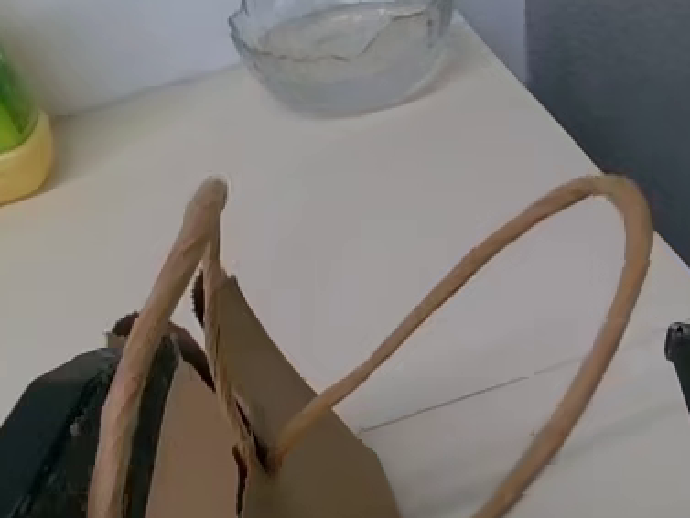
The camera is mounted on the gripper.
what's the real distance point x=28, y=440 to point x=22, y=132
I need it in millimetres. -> It's about 471 mm.
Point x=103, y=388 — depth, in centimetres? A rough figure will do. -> Point x=103, y=388 sits about 8 cm away.
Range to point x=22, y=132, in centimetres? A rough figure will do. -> It's about 49 cm away.
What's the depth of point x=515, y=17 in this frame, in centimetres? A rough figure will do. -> That's 65 cm.
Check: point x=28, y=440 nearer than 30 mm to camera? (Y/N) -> N
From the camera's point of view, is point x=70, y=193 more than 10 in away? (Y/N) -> Y
